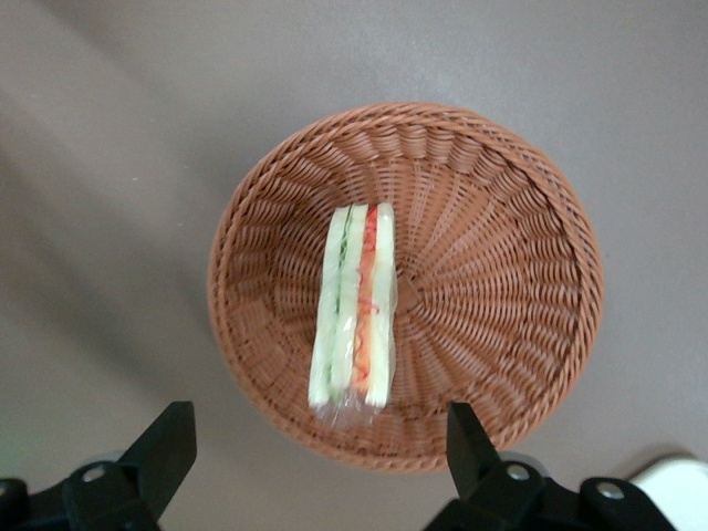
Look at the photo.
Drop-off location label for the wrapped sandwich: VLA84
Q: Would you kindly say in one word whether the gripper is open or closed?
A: Open
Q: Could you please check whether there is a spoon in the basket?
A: No, there is no spoon in the basket.
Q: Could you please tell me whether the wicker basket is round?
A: Yes, it is round.
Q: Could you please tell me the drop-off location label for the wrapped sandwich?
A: The drop-off location label for the wrapped sandwich is VLA84.
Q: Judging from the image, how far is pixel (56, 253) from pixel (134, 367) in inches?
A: 5.0
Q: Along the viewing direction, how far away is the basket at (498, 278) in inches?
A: 13.7
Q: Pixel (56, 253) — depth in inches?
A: 15.4
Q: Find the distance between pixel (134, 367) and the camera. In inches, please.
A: 16.4
